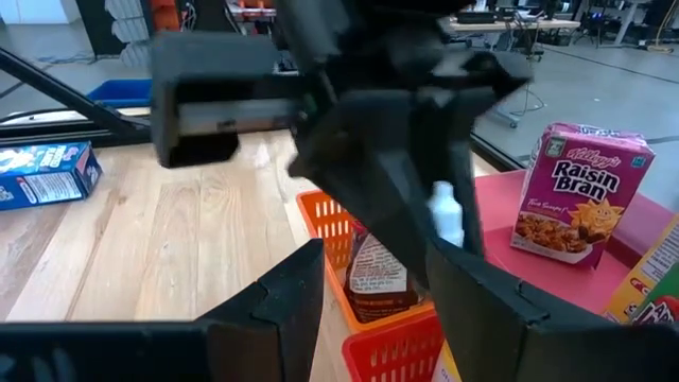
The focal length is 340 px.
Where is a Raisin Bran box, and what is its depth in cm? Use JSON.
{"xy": [590, 160], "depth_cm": 27.2}
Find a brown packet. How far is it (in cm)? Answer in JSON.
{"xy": [380, 288], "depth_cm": 22.8}
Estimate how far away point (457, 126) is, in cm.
14.5
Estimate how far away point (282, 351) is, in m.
0.06
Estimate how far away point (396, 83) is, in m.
0.14
